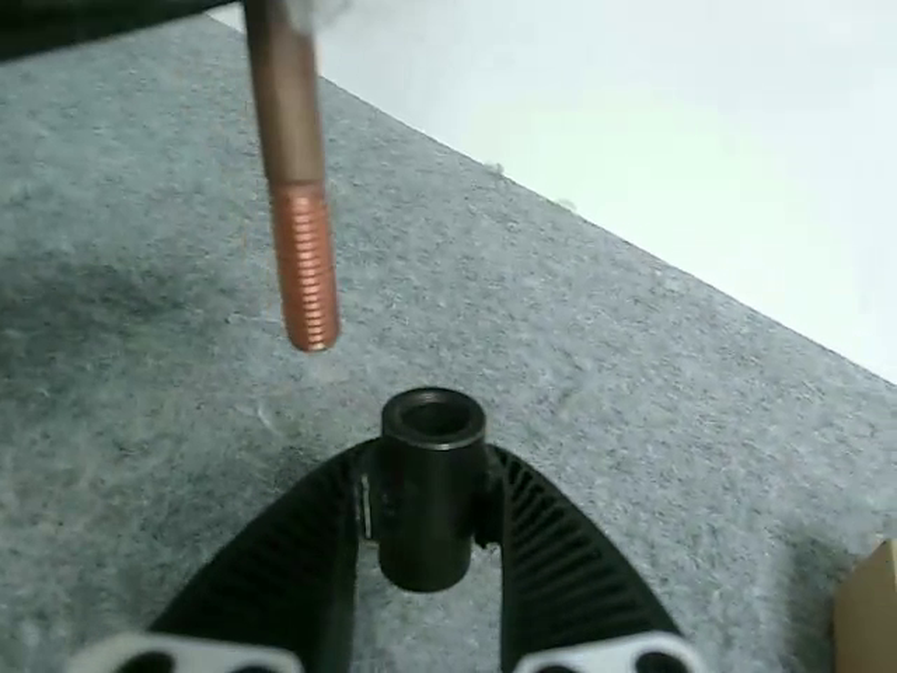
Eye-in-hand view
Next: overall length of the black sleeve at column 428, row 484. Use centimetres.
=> 3.9
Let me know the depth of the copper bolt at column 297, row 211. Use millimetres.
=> 98
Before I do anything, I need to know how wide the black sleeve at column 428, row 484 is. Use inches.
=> 1.0
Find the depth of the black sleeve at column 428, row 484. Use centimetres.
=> 11.0
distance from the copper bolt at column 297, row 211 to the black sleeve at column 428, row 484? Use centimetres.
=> 5.1
